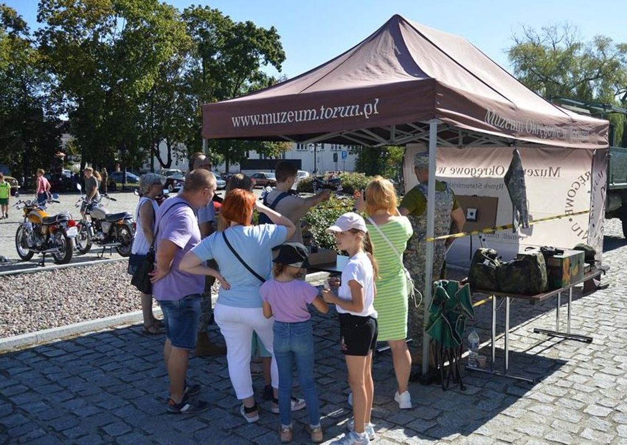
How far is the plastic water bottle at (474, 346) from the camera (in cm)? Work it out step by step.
Edge pixels: (473, 329), (473, 367)
Physical size ~ 34.3 cm
Size in pixels = 367 - 329 = 38 px
Focal length ~ 580 px
Distance from the camera = focal length * physical size / size in pixels = 580 * 34.3 / 38 = 523.5 cm
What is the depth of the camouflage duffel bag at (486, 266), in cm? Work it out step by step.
Edge pixels: (484, 247), (484, 290)
Physical size ~ 37.2 cm
Size in pixels = 290 - 247 = 43 px
Distance from the camera = focal length * physical size / size in pixels = 580 * 37.2 / 43 = 501.8 cm
